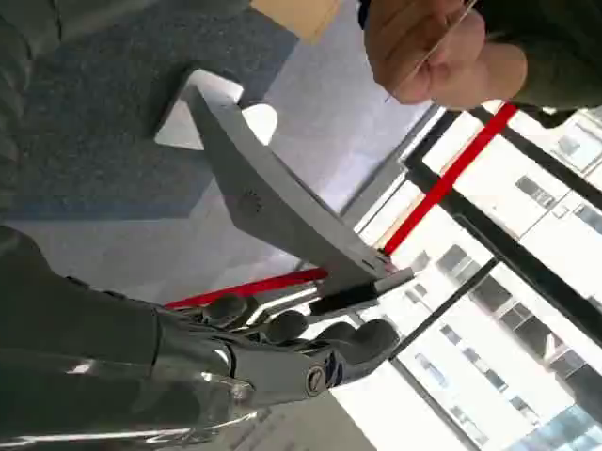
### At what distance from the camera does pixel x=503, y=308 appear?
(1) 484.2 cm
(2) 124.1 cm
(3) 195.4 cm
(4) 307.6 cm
(4) 307.6 cm

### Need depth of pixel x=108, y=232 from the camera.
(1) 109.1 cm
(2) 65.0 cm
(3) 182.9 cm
(3) 182.9 cm

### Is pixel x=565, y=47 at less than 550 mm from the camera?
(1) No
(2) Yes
(1) No

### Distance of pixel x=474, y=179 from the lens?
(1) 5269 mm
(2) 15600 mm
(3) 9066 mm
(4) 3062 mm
(4) 3062 mm

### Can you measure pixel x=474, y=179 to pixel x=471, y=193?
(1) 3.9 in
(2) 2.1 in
(1) 3.9 in

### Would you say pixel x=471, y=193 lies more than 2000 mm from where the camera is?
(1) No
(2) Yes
(2) Yes

